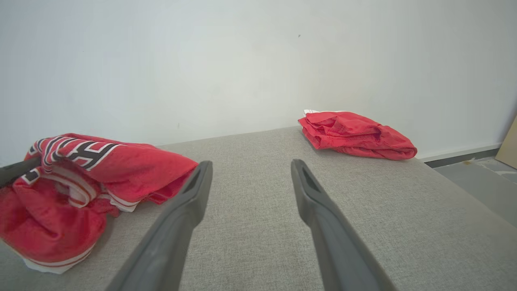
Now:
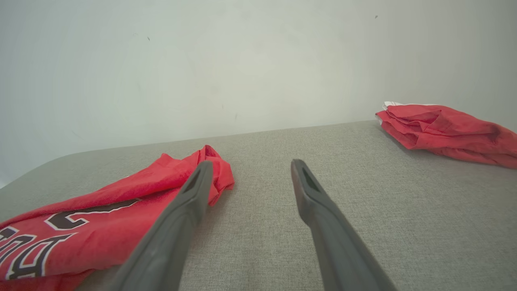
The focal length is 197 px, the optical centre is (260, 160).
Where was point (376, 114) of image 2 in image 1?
[298, 121]
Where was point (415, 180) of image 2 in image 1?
[318, 174]
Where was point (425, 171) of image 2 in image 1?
[327, 167]
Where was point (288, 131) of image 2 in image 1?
[224, 138]
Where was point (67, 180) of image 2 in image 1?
out of view
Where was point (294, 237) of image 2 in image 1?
[210, 231]
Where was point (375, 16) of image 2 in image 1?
[298, 35]
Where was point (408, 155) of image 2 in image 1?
[317, 154]
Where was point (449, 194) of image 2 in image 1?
[341, 183]
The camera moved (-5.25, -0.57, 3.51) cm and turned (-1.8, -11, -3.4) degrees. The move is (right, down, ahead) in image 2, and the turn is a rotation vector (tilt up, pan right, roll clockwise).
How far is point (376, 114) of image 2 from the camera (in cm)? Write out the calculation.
Same point in image 1: (298, 121)
Lens distortion: small
Corrected for the turn = (298, 121) rotated by (1.8, 11, 3.4) degrees = (342, 116)
Shift in x = 342 - 376 = -34 px
Pixels from centre = 342 - 260 = 82 px
Depth = (focal length × move right - pixels from centre × move ahead) / shift = (197 × (-5.25) - 82 × 3.51) / (-34) = (-1034.25 - 287.82) / (-34) = -1322.07 / (-34) = 38.9 cm
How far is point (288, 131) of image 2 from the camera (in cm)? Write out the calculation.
Same point in image 1: (224, 138)
Lens distortion: small
Corrected for the turn = (224, 138) rotated by (1.8, 11, 3.4) degrees = (264, 131)
Shift in x = 264 - 288 = -24 px
Pixels from centre = 264 - 260 = 4 px
Depth = (focal length × move right - pixels from centre × move ahead) / shift = (197 × (-5.25) - 4 × 3.51) / (-24) = (-1034.25 - 14.04) / (-24) = -1048.29 / (-24) = 43.7 cm
